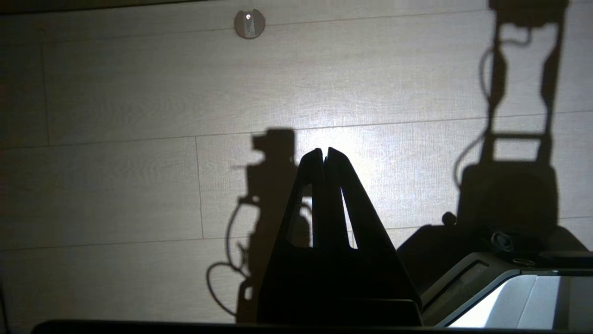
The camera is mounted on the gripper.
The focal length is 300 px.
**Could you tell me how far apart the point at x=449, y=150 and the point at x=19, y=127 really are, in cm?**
83.0

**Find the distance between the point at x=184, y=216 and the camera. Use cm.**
58.3

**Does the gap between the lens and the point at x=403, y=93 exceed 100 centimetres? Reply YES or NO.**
NO.

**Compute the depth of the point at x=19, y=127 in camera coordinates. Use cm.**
58.8

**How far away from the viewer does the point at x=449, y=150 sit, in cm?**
56.0

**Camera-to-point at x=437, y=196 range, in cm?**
56.5

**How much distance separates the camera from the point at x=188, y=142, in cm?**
57.6

